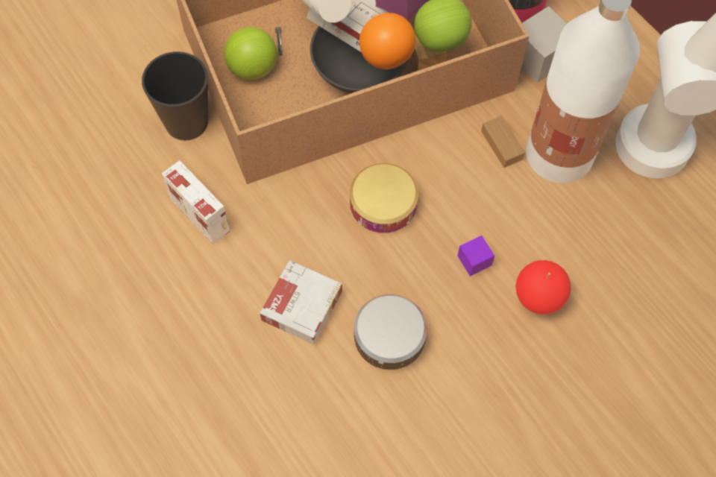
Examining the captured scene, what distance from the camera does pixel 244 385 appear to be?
1.181 m

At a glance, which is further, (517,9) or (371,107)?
(517,9)

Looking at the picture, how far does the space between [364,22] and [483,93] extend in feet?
0.595

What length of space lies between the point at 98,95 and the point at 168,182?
209mm

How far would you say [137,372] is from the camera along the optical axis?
1187 millimetres

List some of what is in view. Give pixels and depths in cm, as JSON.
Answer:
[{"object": "block", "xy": [503, 141], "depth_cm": 130.2}, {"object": "bolt", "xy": [278, 32], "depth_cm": 138.5}]

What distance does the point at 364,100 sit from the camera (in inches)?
48.39

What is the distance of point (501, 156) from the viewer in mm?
1299

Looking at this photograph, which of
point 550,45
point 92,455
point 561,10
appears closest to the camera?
point 92,455

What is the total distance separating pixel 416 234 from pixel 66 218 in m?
0.438

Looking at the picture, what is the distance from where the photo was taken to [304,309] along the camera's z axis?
119.4cm

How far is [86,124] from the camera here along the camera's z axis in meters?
1.332

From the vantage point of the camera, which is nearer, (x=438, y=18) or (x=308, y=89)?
(x=438, y=18)

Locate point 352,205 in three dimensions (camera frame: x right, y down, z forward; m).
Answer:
(-0.007, -0.041, 1.250)

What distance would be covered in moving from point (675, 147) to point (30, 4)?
89.2 centimetres

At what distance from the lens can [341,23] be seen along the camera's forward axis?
1295 millimetres

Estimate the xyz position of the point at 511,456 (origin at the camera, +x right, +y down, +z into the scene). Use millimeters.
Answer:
(173, 246, 1148)

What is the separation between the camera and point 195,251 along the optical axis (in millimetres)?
1254
